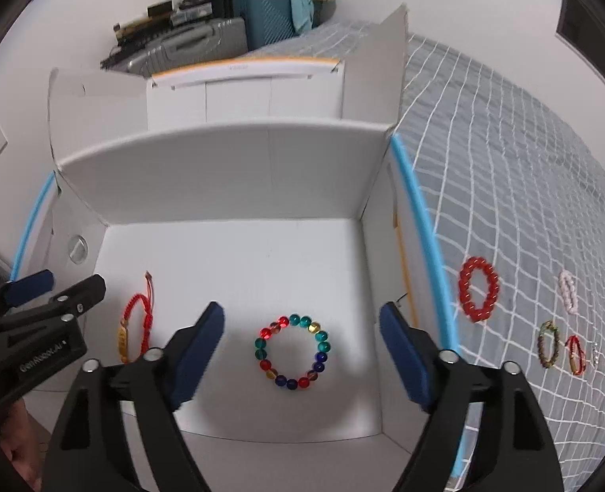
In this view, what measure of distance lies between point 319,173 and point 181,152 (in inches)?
4.70

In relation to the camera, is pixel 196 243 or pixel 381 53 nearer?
pixel 381 53

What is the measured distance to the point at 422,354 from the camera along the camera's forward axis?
0.238 ft

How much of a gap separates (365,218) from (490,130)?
20.79 inches

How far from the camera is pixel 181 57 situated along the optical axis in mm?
467

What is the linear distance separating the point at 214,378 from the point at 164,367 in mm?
146

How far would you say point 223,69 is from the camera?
12.12 inches

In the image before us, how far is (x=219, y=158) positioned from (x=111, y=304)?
0.673 ft

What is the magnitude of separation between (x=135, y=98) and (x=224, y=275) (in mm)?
347

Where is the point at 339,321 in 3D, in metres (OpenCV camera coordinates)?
(0.034, 0.069, 0.213)

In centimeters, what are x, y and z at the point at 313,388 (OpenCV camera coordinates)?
(0.9, 12.2, 18.4)

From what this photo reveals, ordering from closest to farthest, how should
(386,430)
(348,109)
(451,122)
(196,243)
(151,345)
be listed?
(386,430), (151,345), (196,243), (348,109), (451,122)

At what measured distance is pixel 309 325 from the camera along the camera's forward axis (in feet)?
0.673

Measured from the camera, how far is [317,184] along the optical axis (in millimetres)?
216

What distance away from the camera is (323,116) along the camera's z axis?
358mm

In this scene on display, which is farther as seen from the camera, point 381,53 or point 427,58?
point 427,58

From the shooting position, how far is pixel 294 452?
0.153 metres

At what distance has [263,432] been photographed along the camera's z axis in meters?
0.163

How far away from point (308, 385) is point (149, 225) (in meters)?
0.248

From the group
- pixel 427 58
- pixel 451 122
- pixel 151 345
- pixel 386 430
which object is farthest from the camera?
pixel 427 58

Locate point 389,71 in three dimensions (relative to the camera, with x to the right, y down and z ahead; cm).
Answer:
(7.3, -14.7, 15.8)

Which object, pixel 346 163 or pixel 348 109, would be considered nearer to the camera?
pixel 346 163

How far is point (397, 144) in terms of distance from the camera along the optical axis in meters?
0.156
